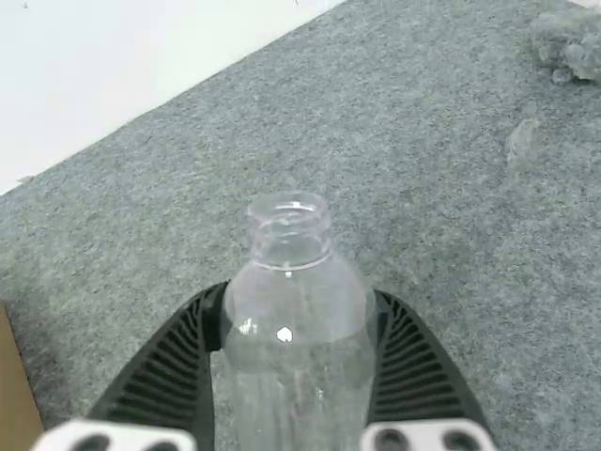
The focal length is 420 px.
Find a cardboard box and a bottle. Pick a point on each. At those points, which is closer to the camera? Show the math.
Cardboard box: at (22, 427), depth: about 23.9 cm
Bottle: at (299, 310), depth: about 11.4 cm
Compare the depths: 11.4 < 23.9
Closer: bottle
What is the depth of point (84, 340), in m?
0.30
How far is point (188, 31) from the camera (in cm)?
41.5
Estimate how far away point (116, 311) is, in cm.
30.4
